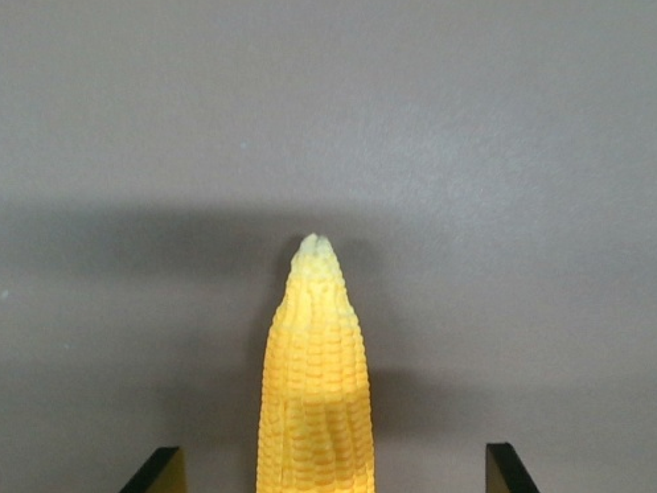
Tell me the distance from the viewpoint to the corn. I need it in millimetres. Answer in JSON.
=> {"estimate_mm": 188}
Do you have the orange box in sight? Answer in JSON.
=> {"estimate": false}
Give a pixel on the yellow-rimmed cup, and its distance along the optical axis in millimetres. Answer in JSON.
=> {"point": null, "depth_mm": null}
